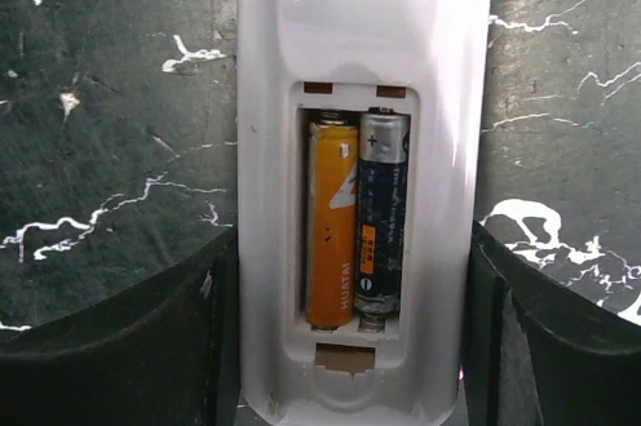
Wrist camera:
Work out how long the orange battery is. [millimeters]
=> Roughly 47 mm
